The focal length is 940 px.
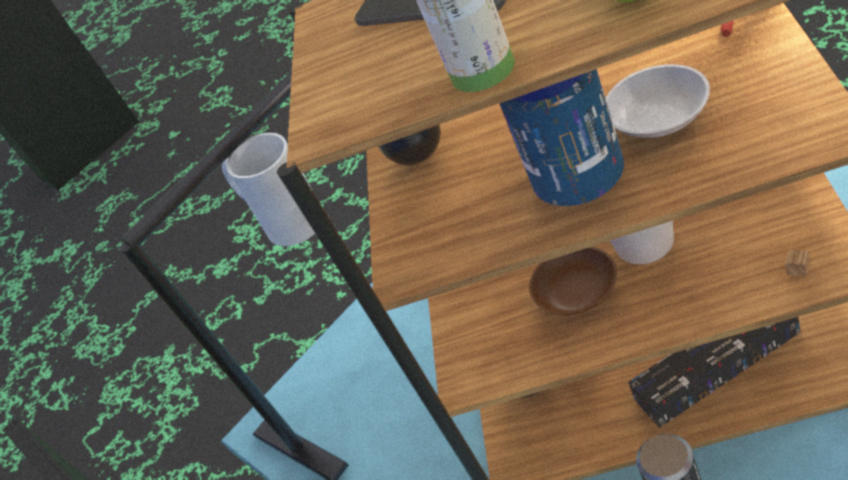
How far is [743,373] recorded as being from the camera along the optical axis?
106.3 centimetres

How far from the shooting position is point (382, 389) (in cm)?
125.3

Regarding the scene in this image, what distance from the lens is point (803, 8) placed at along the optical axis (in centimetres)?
253.2

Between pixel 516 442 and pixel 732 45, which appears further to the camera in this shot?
pixel 516 442

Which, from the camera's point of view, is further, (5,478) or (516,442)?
(5,478)

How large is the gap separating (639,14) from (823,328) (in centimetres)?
53.8

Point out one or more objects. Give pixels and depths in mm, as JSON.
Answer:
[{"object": "block", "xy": [797, 262], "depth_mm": 902}, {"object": "box", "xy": [704, 369], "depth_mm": 1037}]

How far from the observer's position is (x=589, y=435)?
1.08 m

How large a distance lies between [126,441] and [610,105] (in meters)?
1.82

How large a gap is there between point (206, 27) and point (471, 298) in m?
3.06

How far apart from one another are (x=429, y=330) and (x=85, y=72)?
240.7 centimetres

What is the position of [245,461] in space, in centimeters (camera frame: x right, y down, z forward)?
(-23.9, 29.7, 126.2)

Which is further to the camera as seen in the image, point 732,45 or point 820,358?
point 820,358

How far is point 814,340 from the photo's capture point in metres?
1.06

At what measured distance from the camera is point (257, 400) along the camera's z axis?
3.741 ft

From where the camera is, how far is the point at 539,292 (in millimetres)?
1005

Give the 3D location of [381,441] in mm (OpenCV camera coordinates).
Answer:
(-54, 256, 1194)

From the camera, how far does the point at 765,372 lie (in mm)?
1053
